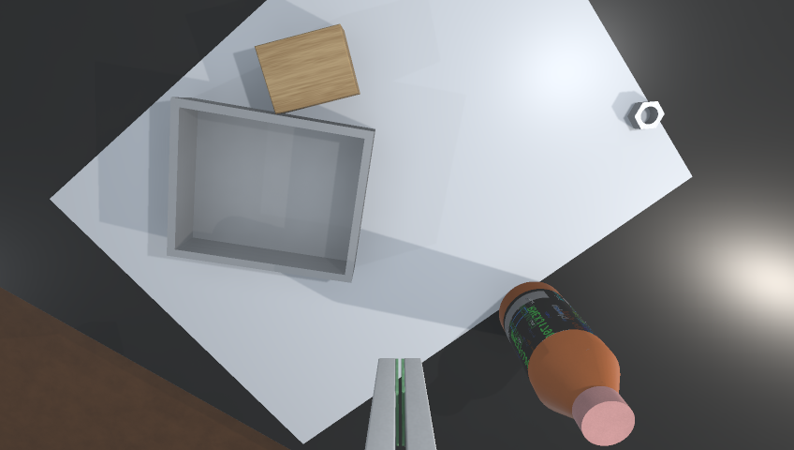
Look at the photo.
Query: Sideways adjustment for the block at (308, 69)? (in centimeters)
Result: 6.0 left
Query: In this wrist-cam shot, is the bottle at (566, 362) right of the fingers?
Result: Yes.
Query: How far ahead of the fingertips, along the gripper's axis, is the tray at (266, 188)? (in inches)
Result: 8.5
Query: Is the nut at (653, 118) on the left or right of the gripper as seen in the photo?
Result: right
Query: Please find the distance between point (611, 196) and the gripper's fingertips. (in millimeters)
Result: 282
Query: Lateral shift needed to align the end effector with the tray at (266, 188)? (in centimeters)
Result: 10.3 left
